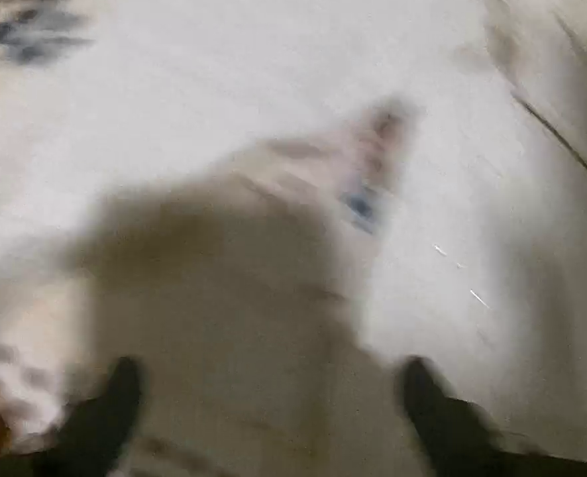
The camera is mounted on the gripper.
* **the spot at pixel (396, 326) observed depth:** 22 cm
* **excess range of the spot at pixel (263, 134) relative to the spot at pixel (50, 207):** 5 cm
* **nearer of the spot at pixel (572, 136) and the spot at pixel (97, 31):** the spot at pixel (97, 31)
* **shallower of the spot at pixel (7, 437) and the spot at pixel (0, 94):** the spot at pixel (7, 437)
* **3D dist the spot at pixel (50, 207) to the spot at pixel (263, 134):** 12 cm
